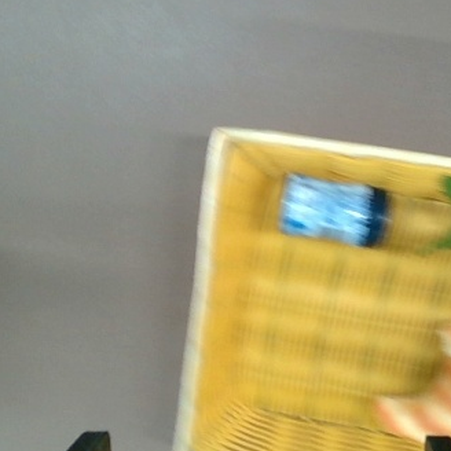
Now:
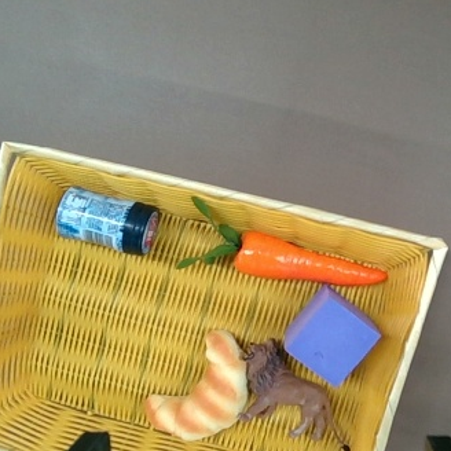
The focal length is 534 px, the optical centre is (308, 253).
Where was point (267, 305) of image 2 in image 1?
out of view
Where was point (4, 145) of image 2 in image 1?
[216, 131]
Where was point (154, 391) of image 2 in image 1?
[380, 392]
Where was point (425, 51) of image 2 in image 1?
out of view
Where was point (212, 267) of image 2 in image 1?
[444, 251]
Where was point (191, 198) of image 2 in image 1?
[442, 177]
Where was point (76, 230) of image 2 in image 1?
[304, 225]
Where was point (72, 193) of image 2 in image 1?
[296, 182]
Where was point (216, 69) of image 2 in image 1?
[441, 13]
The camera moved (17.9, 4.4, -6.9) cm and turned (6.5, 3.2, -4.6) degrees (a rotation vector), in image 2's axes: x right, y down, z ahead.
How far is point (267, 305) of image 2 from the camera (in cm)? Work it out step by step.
In image 1: out of view, so can't triangulate
Depth: about 51.9 cm
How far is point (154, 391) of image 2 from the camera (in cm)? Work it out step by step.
In image 1: (380, 392)
Lens distortion: small
With the camera's turn undone = (380, 392) rotated by (-6.5, -3.2, 4.6) degrees = (338, 462)
Disparity in x = 338 - 154 = 184 px
Pixels from centre = 338 - 308 = 30 px
Depth = (focal length * move right - pixels from centre * move ahead) / disparity = (534 * 17.9 - 30 * (-6.9)) / 184 = (9558.6 - (-207)) / 184 = 9765.6 / 184 = 53.1 cm
